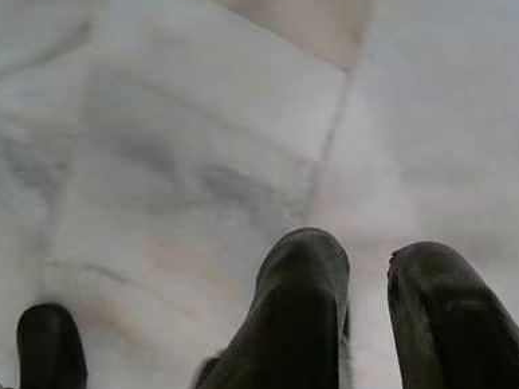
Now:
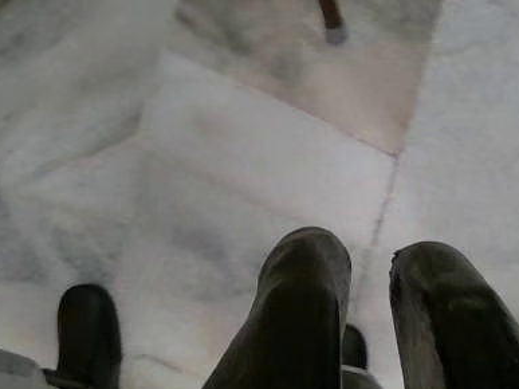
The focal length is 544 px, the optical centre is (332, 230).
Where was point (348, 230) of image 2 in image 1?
[298, 144]
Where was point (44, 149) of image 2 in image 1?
out of view
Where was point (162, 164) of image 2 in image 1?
[113, 74]
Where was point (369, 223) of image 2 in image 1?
[319, 137]
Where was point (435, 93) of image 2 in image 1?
[389, 8]
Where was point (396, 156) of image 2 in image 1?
[348, 71]
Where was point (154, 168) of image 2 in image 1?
[104, 78]
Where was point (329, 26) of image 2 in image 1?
out of view
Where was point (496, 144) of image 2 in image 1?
[450, 61]
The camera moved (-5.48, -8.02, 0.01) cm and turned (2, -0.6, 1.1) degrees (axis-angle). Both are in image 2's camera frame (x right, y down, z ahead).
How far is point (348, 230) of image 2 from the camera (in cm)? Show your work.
Match in image 1: (298, 144)
Lens distortion: small
With the camera's turn undone = (298, 144) rotated by (-2, 0.6, -1.1) degrees = (302, 164)
Parallax in y = 164 - 230 = -66 px
Pixels from centre = 164 - 230 = -66 px
Depth = (focal length * move down - pixels from centre * move ahead) / parallax = (544 * (-8.02) - (-66) * 0.01) / (-66) = (-4362.88 - (-0.66)) / (-66) = -4362.22 / (-66) = 66.1 cm
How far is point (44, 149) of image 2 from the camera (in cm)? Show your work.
Match in image 1: out of view, so can't triangulate
Depth by eye ~ 67.6 cm
